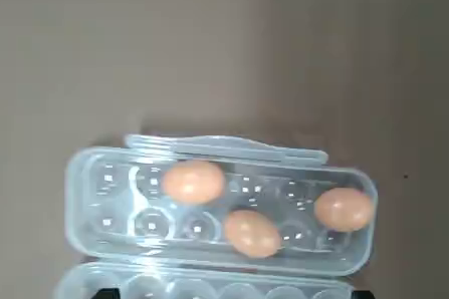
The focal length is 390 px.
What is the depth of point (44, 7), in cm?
36.2
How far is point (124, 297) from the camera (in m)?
0.389
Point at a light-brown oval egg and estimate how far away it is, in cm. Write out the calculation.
Position in the image: (193, 183)
Endpoints: (162, 182), (224, 182)
Size in pixels = 224 - 162 = 62 px
True size ≈ 5.8 cm
Depth = focal length · true size / size in pixels = 390 · 5.8 / 62 = 36.5 cm
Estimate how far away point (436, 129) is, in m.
0.386
